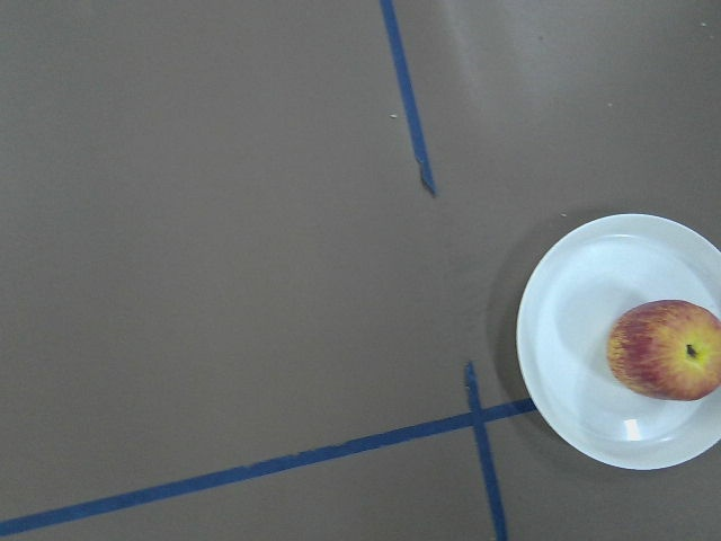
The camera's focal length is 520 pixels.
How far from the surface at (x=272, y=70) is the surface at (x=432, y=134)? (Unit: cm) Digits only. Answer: 13.4
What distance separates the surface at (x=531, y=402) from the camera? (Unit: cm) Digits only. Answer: 38.6
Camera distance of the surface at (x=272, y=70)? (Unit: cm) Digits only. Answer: 40.8
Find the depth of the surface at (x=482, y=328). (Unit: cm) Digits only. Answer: 39.1
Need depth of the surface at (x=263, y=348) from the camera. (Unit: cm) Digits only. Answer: 37.7
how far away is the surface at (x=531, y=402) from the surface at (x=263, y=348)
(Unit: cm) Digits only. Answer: 20.0
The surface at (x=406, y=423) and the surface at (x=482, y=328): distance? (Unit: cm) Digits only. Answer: 9.0
